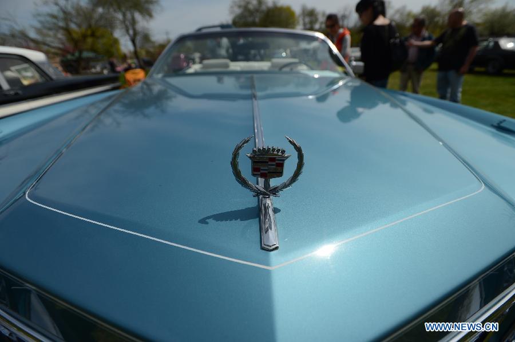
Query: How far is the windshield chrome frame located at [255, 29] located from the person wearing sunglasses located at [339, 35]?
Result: Approx. 82 in
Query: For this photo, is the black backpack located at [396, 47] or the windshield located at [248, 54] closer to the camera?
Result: The windshield
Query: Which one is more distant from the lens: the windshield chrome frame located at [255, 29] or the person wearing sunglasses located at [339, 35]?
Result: The person wearing sunglasses
